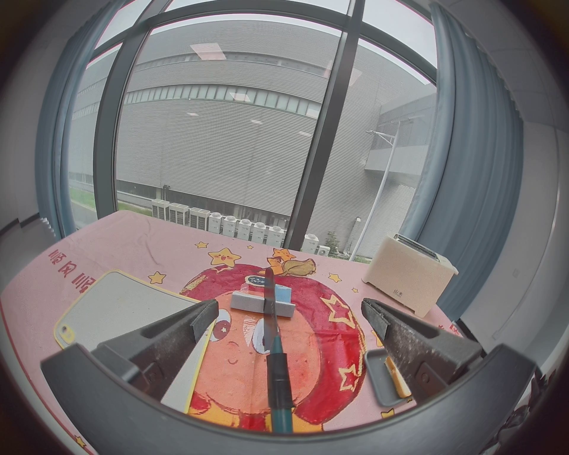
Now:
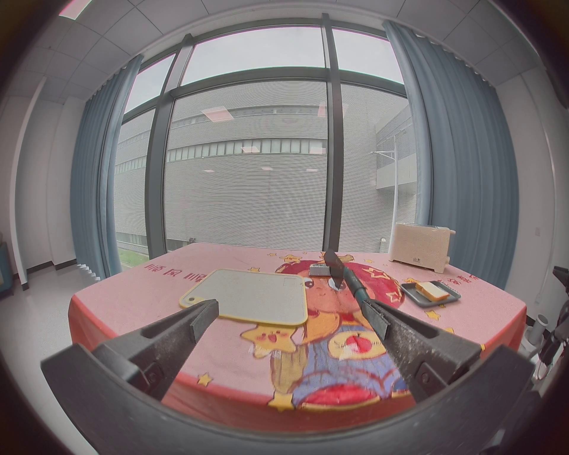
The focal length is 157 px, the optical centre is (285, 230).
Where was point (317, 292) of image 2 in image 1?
[226, 353]
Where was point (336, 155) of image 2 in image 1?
[328, 123]
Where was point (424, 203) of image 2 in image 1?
[420, 211]
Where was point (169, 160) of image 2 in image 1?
[124, 101]
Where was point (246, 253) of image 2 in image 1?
[168, 240]
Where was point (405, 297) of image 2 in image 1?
[365, 379]
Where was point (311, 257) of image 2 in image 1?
[255, 258]
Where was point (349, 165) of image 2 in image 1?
[341, 138]
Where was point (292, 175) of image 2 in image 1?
[263, 134]
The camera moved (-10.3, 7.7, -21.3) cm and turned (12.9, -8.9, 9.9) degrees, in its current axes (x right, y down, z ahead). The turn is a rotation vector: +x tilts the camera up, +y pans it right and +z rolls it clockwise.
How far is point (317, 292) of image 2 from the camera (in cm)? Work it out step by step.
Same point in image 1: (226, 353)
Lens distortion: too large to triangulate
Depth by eye ≈ 36.1 cm
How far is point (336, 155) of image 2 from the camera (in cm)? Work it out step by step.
Same point in image 1: (328, 123)
Lens distortion: too large to triangulate
Depth by eye ≈ 88.4 cm
